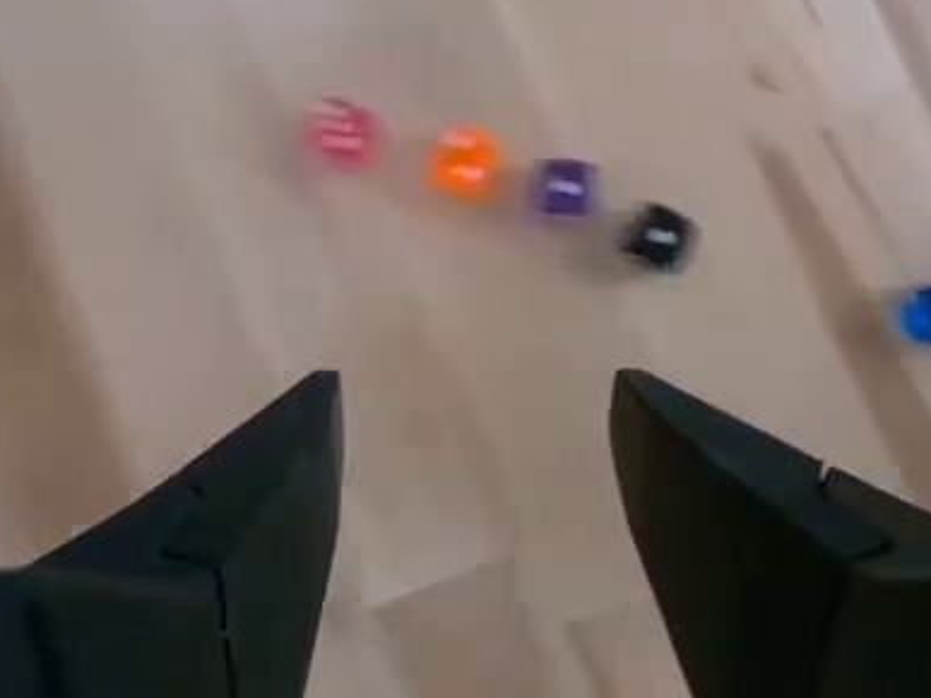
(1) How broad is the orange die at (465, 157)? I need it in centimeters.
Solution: About 1.7 centimeters.
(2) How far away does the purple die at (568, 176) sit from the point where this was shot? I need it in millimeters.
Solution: Around 197 millimeters.
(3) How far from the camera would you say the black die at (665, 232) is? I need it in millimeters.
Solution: Roughly 190 millimeters.
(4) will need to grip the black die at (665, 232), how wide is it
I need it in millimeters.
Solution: Best guess: 16 millimeters.
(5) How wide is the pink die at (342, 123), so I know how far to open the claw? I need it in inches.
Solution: Looks like 0.8 inches.
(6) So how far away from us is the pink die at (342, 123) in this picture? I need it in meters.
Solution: It's 0.206 meters away.
